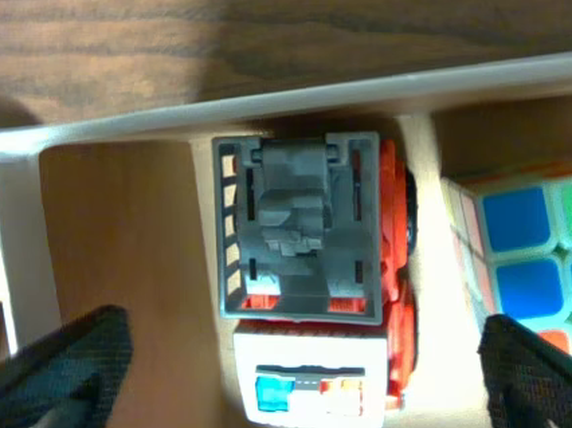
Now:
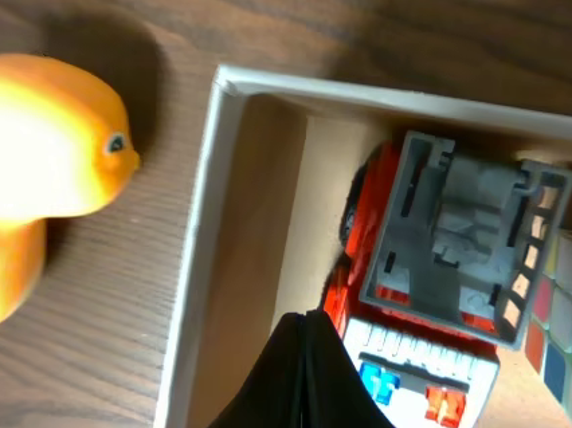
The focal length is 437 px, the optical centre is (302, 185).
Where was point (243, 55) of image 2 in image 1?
[112, 100]
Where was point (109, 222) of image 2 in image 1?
hidden
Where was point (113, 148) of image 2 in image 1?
out of view
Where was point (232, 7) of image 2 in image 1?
[89, 57]
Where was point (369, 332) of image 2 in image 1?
[263, 341]
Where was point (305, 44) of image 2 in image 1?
[166, 72]
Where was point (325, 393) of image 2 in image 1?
on the gripper
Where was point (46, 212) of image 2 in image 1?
out of view
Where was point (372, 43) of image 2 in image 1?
[228, 51]
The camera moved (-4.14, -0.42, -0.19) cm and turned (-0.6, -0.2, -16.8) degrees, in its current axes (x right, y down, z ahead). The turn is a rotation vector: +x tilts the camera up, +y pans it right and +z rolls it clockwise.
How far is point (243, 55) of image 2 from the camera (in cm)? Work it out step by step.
In image 1: (112, 100)
Lens distortion: small
Corrected for the turn = (112, 100) rotated by (0.6, 0.2, 16.8) degrees = (147, 44)
Disparity in x = 147 - 243 = -96 px
Pixels from centre = 147 - 302 = -155 px
Depth = (focal length * move right - pixels from centre * move ahead) / disparity = (437 * (-4.14) - (-155) * (-0.19)) / (-96) = (-1809.18 - 29.45) / (-96) = -1838.63 / (-96) = 19.2 cm
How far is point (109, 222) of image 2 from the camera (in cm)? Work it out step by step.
In image 1: hidden, so can't triangulate
Depth by eye ≈ 20.7 cm
